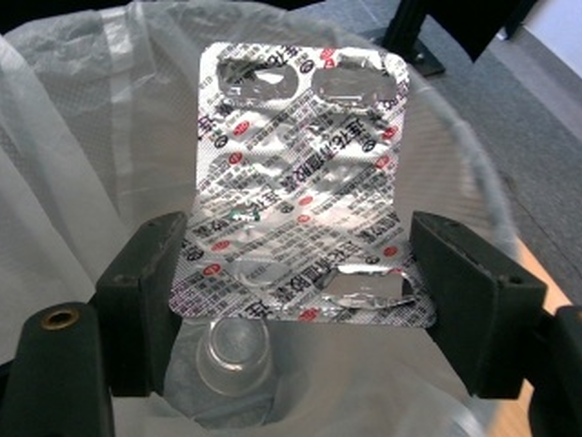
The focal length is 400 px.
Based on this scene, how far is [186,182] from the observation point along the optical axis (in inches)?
11.81

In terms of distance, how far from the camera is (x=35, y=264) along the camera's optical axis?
19.9 centimetres

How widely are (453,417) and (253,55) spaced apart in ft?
0.386

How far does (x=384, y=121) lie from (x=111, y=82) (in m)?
0.160

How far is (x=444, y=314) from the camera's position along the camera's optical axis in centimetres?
8.4

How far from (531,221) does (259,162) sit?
141.0cm

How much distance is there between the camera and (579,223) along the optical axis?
1314mm

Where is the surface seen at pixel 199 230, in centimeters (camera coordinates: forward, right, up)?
(9.7, -2.3, -0.3)

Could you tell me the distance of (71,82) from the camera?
18.8cm

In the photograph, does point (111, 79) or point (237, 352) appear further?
point (237, 352)

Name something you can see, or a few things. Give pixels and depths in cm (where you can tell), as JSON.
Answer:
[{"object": "small clear plastic cup", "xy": [237, 352]}, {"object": "used blister pack", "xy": [297, 182], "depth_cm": 10.7}]

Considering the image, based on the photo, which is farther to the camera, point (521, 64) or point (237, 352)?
point (521, 64)

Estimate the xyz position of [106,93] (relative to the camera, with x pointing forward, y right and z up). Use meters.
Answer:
(0.205, -0.099, 0.067)

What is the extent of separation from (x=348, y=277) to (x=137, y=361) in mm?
46

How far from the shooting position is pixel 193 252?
0.300 ft

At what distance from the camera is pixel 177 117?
0.810 ft

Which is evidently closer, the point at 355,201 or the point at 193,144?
the point at 355,201

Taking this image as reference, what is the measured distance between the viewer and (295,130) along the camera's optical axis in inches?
4.20
